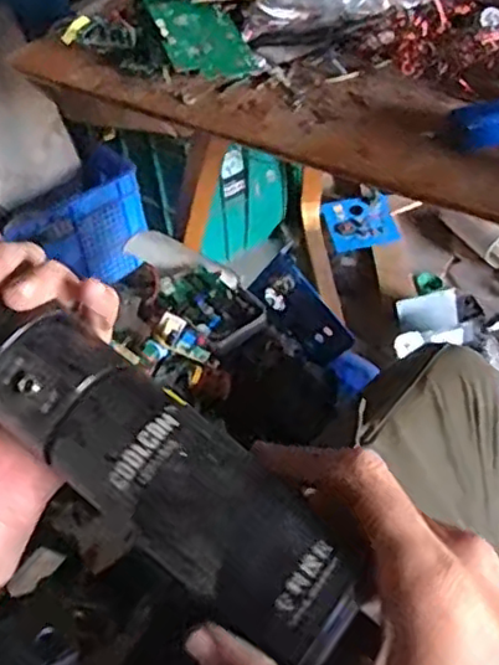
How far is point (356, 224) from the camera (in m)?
1.749
